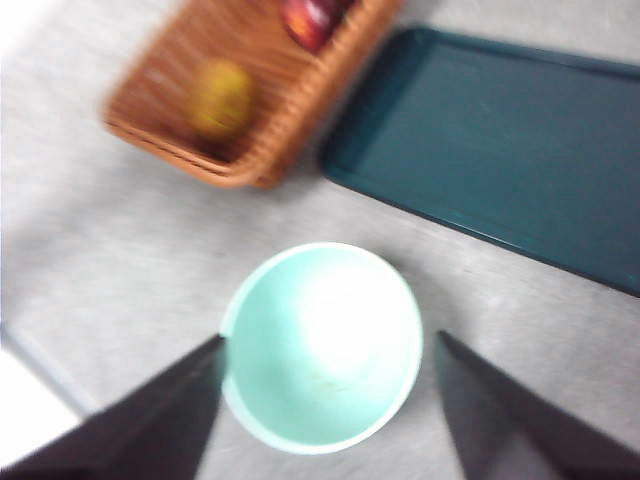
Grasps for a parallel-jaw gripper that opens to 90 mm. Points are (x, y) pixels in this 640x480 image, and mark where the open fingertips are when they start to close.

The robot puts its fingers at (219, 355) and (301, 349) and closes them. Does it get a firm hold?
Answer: Yes

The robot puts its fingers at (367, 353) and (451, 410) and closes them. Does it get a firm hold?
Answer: Yes

